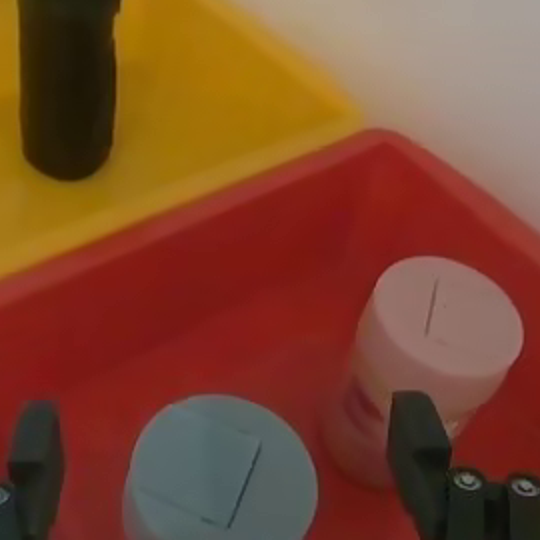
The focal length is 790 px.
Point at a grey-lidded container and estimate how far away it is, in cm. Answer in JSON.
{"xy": [221, 483], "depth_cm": 20.5}
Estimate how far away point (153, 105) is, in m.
0.444
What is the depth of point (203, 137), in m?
0.427
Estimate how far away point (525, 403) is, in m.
0.318
